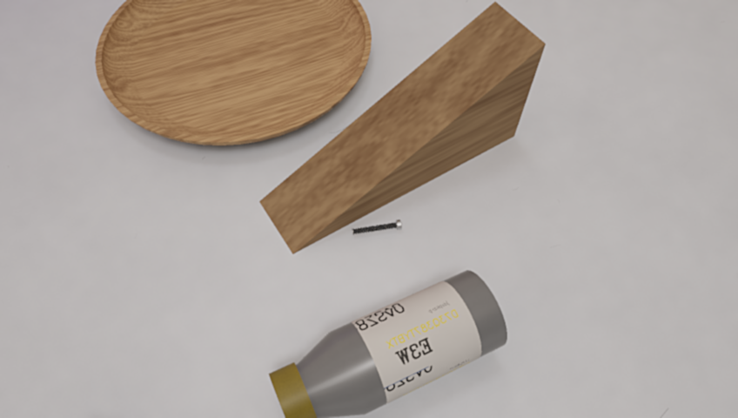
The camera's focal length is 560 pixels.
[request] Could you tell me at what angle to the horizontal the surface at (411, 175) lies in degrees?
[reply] 90 degrees.
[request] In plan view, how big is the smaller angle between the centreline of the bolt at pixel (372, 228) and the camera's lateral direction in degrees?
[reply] 10 degrees.
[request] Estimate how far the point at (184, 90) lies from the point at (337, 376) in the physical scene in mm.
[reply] 246 mm.
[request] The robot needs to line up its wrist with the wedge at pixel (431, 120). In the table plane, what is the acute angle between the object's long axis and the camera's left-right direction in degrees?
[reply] 33 degrees.
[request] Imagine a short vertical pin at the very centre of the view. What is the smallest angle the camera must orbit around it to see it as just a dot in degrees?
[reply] 33 degrees.
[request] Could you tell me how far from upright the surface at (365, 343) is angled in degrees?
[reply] 83 degrees.
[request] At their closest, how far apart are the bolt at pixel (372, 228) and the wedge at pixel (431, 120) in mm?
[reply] 5 mm.
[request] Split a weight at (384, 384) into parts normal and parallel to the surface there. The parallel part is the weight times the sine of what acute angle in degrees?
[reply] 51 degrees.
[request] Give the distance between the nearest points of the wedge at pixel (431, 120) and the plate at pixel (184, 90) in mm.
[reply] 27 mm.
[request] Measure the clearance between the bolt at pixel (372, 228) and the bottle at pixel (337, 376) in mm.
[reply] 51 mm.
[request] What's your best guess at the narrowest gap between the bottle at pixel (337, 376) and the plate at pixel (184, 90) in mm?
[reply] 139 mm.
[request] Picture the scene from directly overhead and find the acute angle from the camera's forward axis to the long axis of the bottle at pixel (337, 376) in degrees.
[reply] 64 degrees.
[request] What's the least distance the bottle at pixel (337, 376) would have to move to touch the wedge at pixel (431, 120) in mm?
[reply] 65 mm.
